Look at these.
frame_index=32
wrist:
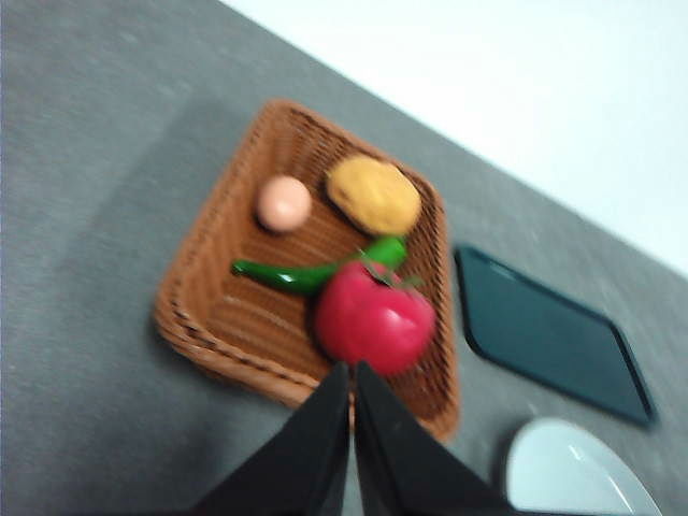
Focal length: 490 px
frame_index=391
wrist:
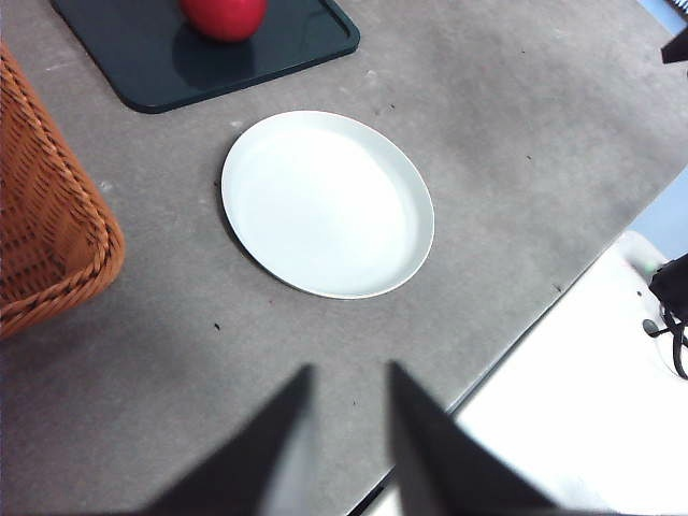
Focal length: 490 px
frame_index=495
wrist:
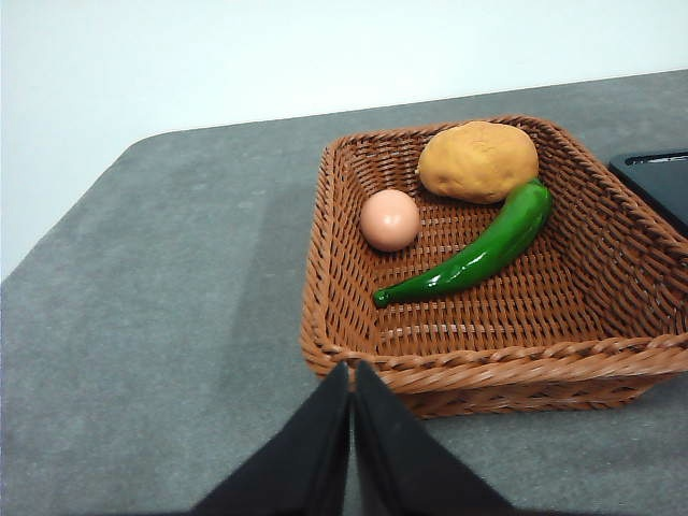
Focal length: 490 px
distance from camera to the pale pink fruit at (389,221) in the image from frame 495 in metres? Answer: Depth: 0.337 m.
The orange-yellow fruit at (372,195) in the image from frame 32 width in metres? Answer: Approximately 0.064 m.
